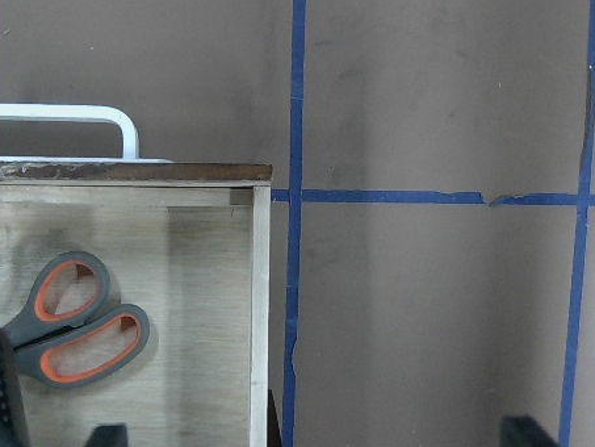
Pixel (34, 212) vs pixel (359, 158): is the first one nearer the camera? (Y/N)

Y.

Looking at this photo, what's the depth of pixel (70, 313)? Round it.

About 36 cm.

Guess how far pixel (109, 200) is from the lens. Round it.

About 34 cm.

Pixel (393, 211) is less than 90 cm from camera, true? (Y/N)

Y.

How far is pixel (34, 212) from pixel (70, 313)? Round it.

About 7 cm.

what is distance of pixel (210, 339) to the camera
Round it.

About 38 cm.

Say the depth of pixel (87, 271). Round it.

About 37 cm.

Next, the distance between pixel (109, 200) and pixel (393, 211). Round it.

About 24 cm.

